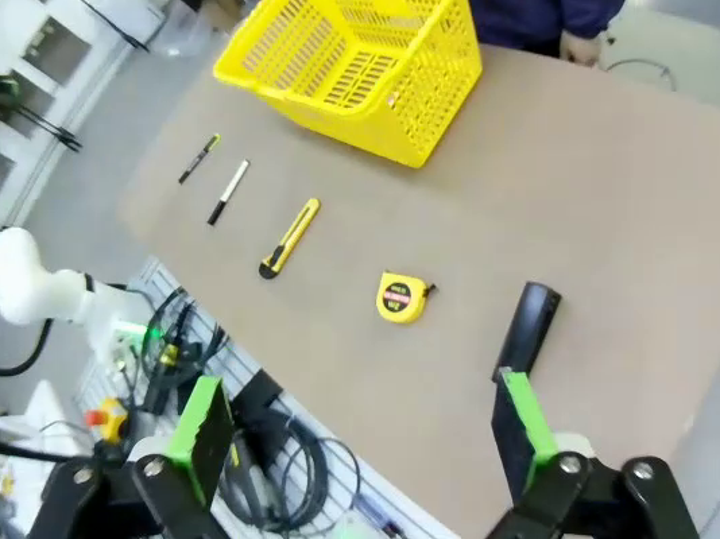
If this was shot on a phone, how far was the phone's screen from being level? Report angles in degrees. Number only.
36
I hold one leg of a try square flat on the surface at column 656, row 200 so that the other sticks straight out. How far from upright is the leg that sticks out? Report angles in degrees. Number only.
0
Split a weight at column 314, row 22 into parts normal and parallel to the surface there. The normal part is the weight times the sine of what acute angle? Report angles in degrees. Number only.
6
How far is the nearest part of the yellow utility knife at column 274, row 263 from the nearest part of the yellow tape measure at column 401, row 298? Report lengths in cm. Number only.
17.6
